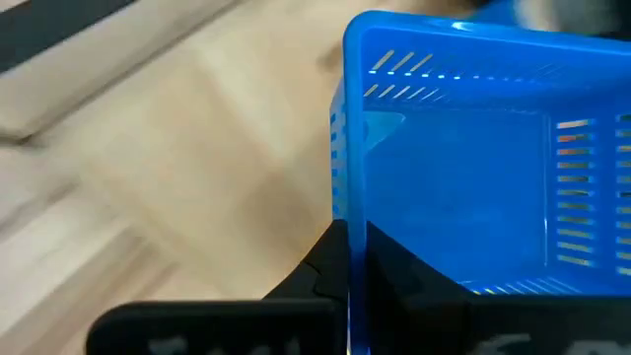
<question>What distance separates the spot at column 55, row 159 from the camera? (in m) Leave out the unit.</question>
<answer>0.217</answer>
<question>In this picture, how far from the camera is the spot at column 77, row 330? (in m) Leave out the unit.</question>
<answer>0.226</answer>
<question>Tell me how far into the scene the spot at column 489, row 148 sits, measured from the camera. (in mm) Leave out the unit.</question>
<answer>188</answer>
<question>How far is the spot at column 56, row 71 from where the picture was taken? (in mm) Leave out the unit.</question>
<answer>215</answer>
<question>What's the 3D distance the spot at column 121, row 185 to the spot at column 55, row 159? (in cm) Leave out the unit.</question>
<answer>5.9</answer>
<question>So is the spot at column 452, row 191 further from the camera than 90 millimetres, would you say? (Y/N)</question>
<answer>Y</answer>
